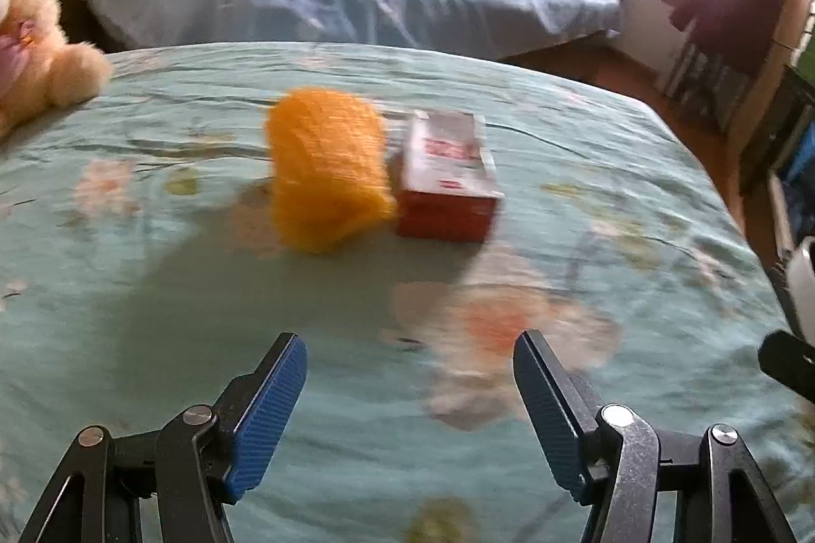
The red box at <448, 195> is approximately 48 millimetres in width.
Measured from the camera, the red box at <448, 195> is 185 millimetres away.
